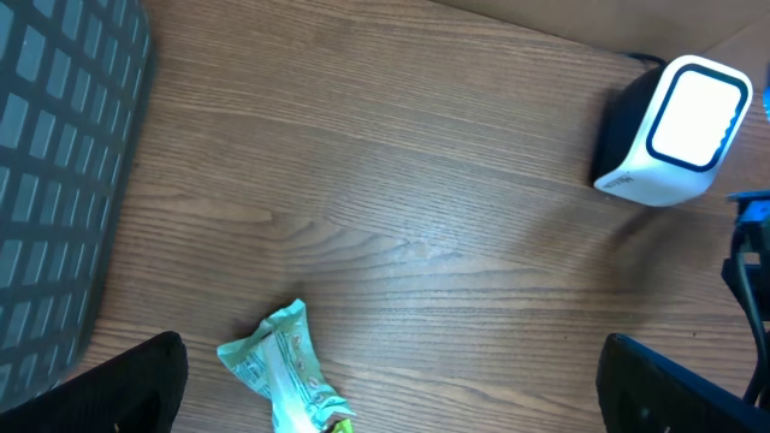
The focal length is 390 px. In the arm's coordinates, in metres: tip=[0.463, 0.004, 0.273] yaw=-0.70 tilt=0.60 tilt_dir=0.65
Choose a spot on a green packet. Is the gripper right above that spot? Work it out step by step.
Green packet: at (271, 360)
Spot straight below the gripper: (341, 290)
Offset right in the image ≈ -0.056 m
Offset up in the image ≈ -0.054 m
Image right, in the arm's axes = (cos(yaw), sin(yaw)) = (cos(-0.70), sin(-0.70)) = (0.765, -0.644)
Image up, in the arm's axes = (-sin(yaw), cos(yaw)) = (0.644, 0.765)
Move = offset right × image right + offset up × image up = -0.056 × (0.765, -0.644) + (-0.054) × (0.644, 0.765) = (-0.078, -0.005) m
New position = tip + move = (0.463, 0.004) + (-0.078, -0.005) = (0.385, -0.001) m
Length of the move = √((-0.078)² + (-0.005)²) = 0.078 m
Lined up (within 0.02 m)? 0.078 ≥ 0.02, so no
